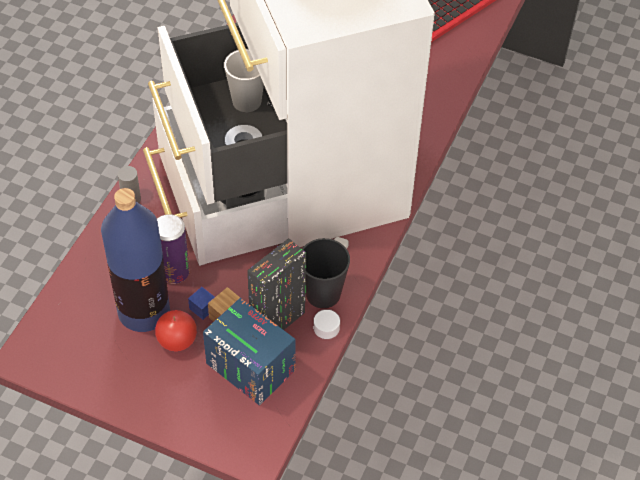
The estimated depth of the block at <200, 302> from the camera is 2.16 m.
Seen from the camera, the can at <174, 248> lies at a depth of 2.14 m.
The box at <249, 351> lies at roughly 2.03 m from the camera.
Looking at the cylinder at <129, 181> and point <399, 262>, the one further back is point <399, 262>.
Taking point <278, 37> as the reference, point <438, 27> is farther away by 0.68 m.
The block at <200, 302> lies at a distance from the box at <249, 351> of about 0.17 m.
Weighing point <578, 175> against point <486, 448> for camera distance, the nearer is point <486, 448>.
